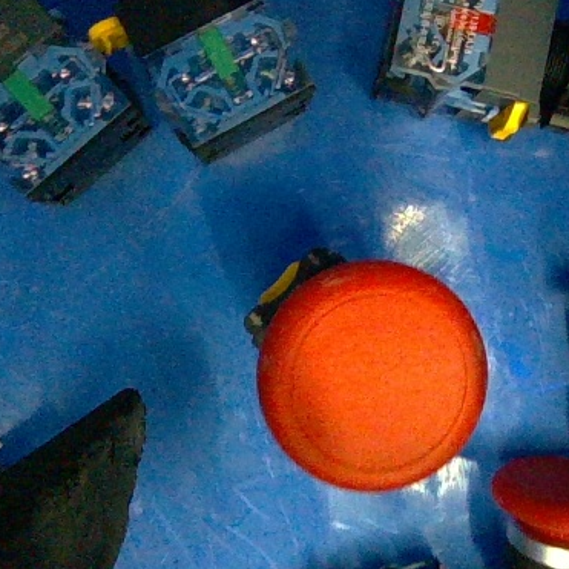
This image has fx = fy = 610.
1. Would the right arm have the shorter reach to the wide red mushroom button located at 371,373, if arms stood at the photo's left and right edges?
yes
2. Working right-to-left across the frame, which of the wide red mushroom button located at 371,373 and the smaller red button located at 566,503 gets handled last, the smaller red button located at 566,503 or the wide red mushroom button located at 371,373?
the wide red mushroom button
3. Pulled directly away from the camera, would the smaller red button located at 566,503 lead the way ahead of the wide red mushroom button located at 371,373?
yes
